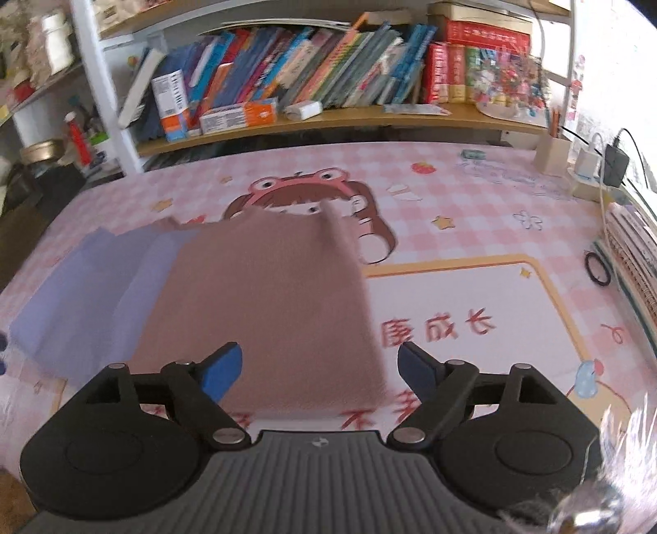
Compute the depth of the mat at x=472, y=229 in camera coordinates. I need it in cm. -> 32.0 cm
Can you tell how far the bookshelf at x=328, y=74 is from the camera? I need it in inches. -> 19.9 in
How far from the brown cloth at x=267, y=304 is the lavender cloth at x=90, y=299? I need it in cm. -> 22.6 cm
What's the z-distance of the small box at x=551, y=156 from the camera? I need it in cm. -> 38.3 cm
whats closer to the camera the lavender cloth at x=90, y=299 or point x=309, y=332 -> Point x=309, y=332
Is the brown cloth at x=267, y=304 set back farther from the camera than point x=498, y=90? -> No
